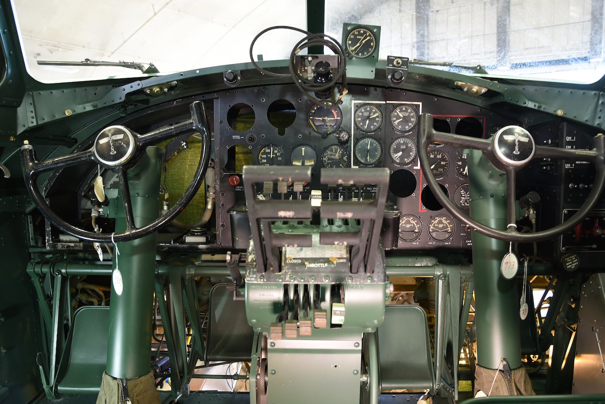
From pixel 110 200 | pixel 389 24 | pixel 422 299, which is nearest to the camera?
pixel 110 200

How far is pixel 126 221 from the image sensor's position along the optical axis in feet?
6.85

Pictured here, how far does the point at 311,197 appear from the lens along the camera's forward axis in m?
1.60

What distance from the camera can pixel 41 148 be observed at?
2874 mm

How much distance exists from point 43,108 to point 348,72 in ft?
5.93

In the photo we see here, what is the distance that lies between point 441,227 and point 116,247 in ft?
6.48

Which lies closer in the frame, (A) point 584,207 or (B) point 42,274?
(A) point 584,207

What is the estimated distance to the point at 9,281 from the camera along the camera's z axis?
9.16 feet

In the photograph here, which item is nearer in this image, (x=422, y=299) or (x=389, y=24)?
(x=389, y=24)

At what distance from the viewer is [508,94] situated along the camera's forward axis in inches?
97.0

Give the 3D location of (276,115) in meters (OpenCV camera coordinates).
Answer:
(-0.18, -0.63, 3.25)

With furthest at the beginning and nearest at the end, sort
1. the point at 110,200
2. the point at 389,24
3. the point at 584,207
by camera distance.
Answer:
the point at 389,24
the point at 110,200
the point at 584,207

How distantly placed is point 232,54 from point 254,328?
1887 mm

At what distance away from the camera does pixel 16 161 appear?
8.84 ft

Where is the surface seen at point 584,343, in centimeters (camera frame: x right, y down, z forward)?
(165, 83, 254)

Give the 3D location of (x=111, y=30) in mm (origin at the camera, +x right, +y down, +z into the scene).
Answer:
(-1240, -1115, 2929)

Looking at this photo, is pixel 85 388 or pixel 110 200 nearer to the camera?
pixel 110 200

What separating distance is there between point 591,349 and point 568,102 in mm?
1418

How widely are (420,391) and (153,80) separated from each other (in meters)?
2.65

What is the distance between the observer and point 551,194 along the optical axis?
2585mm

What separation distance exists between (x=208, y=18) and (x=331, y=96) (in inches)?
39.8

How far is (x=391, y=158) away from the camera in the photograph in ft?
9.59

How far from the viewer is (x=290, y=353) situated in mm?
1918
